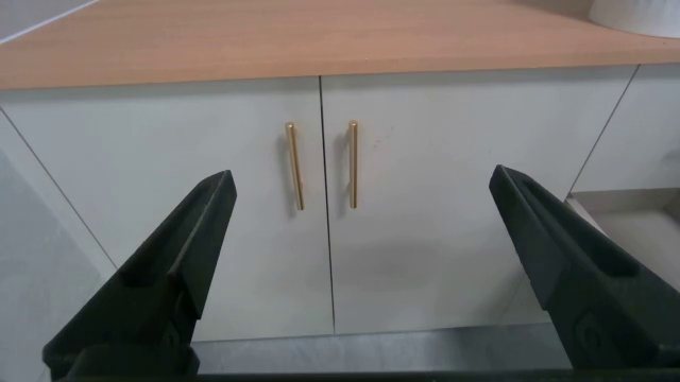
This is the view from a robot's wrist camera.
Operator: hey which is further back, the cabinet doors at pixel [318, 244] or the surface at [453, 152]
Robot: The cabinet doors at pixel [318, 244], it's more distant.
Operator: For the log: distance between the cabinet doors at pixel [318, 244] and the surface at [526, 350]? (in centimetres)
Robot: It's about 65.5 cm.
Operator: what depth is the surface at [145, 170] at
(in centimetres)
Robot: That's 44.0 cm.
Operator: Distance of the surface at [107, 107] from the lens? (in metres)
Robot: It's 0.382 m away.
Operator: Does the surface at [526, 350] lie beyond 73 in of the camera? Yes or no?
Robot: no
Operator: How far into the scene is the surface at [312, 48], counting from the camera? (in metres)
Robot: The depth is 0.358 m.
